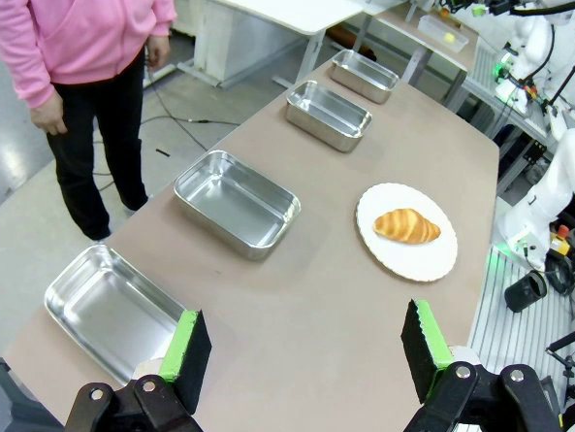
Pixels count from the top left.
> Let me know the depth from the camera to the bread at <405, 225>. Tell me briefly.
That's 61.7 cm.
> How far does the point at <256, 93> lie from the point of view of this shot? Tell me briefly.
226.4 cm or so.
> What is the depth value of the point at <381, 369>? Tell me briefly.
Depth: 48.9 cm.
